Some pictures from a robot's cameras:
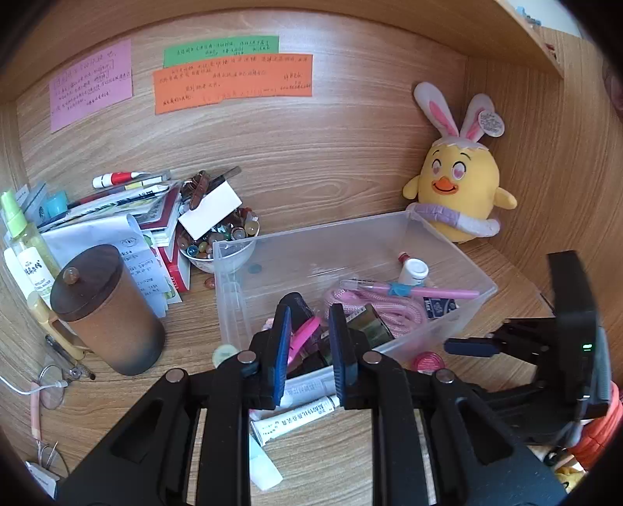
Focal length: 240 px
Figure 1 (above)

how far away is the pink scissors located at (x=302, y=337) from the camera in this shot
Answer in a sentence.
It's about 17.3 cm away.
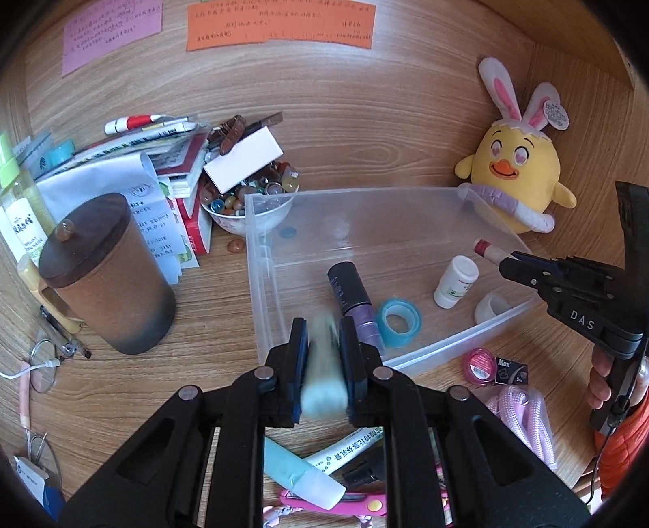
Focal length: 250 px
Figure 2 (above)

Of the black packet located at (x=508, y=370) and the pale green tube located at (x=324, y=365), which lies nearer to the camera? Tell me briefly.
The pale green tube, I think.
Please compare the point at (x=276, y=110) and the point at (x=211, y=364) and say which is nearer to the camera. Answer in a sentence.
The point at (x=211, y=364) is in front.
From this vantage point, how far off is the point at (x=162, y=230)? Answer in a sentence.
It's about 19.6 cm away.
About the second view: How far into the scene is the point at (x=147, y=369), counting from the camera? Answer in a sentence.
That's 16.0 cm.
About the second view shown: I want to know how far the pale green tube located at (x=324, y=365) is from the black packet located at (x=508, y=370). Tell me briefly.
About 20.3 cm apart.
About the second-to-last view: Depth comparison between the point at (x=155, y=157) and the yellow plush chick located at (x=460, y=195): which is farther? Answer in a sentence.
The yellow plush chick located at (x=460, y=195) is the farther one.
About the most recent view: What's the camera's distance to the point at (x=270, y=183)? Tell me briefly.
About 24.5 cm.
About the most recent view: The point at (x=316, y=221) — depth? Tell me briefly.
Estimated at 23.6 cm.
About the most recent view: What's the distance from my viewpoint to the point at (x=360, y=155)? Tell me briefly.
Around 32.2 cm.
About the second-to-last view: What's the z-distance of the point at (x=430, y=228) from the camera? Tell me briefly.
Roughly 27.5 cm from the viewpoint.
